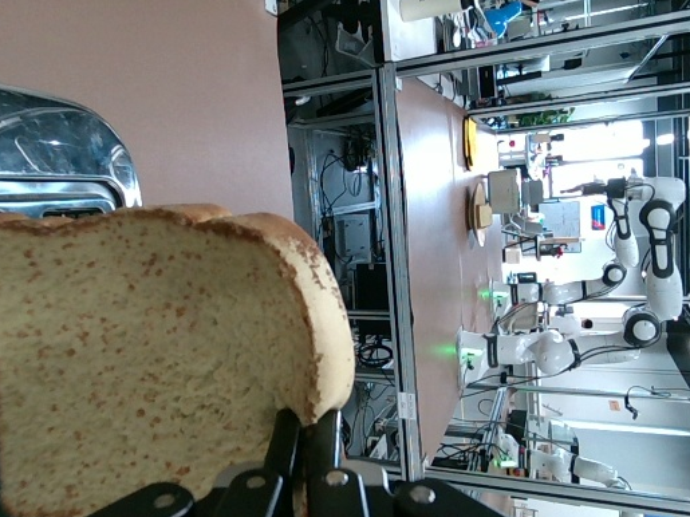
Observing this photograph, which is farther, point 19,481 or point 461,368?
point 461,368

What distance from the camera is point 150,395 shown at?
6.62 inches

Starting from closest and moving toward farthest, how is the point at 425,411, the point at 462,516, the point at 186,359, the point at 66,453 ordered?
the point at 462,516 < the point at 186,359 < the point at 66,453 < the point at 425,411

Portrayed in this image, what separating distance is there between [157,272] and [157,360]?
0.029 metres

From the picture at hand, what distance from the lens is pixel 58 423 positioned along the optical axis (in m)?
0.186

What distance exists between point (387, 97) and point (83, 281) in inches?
39.65

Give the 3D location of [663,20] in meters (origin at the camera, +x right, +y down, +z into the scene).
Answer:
(0.514, -0.384, 0.823)

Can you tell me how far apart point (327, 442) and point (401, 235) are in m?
1.020

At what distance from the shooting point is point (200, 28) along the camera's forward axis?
2.021 feet

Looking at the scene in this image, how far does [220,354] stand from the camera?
157 mm

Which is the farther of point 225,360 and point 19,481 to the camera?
point 19,481

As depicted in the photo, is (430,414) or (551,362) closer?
(430,414)

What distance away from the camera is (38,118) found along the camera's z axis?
231 mm

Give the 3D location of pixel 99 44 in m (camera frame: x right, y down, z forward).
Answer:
(-0.231, -0.201, 0.479)

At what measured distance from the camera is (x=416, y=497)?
0.109 m

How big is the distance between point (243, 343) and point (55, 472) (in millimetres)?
99

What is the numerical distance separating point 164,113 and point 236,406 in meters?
0.480

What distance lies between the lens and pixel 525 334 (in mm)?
1871

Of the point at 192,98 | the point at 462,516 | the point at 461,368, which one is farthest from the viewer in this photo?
the point at 461,368

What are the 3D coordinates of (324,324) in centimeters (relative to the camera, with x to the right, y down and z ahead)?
(-0.5, 1.8, 14.2)

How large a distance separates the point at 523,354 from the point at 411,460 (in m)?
0.788

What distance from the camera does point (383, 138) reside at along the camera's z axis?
1.117 meters

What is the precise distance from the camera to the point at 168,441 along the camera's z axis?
0.541ft
